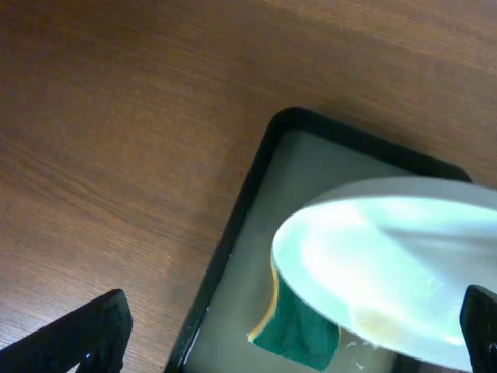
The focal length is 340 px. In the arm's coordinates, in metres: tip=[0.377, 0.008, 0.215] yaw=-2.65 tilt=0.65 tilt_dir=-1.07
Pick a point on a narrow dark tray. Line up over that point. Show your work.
Narrow dark tray: pixel (293, 118)
Where the gripper would land: (297, 275)
Offset right in the picture ≈ -0.005 m
Offset up in the picture ≈ 0.140 m
Picture right, in the arm's axes = (cos(yaw), sin(yaw)) = (cos(-2.65), sin(-2.65)) = (-0.882, -0.472)
Picture up, in the arm's axes = (-sin(yaw), cos(yaw)) = (0.472, -0.882)
Move = offset right × picture right + offset up × picture up = -0.005 × (-0.882, -0.472) + 0.140 × (0.472, -0.882) = (0.070, -0.121) m
New position = tip + move = (0.377, 0.008) + (0.070, -0.121) = (0.447, -0.113) m
Length of the move = √(0.070² + (-0.121)²) = 0.140 m
Lined up before moving (within 0.02 m)? 0.140 ≥ 0.02, so no
